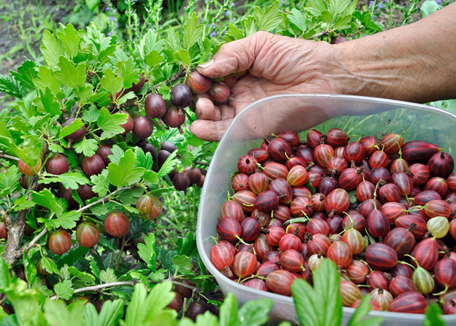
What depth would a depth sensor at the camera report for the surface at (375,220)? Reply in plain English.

The scene depth at the surface at (375,220) is 0.351 m.

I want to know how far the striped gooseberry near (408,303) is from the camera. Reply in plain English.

The striped gooseberry near (408,303) is at a depth of 0.294 m.

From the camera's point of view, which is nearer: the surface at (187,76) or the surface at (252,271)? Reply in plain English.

Between the surface at (187,76) and the surface at (252,271), the one more in the foreground is the surface at (252,271).

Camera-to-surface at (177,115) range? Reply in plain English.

From the lens, the surface at (177,115) is about 0.403 m away.

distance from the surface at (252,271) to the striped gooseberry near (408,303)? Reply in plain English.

A string stretched from the surface at (252,271) to the striped gooseberry near (408,303) would measure 0.104 m.

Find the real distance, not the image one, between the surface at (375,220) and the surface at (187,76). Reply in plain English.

The surface at (375,220) and the surface at (187,76) sit about 0.189 m from each other.

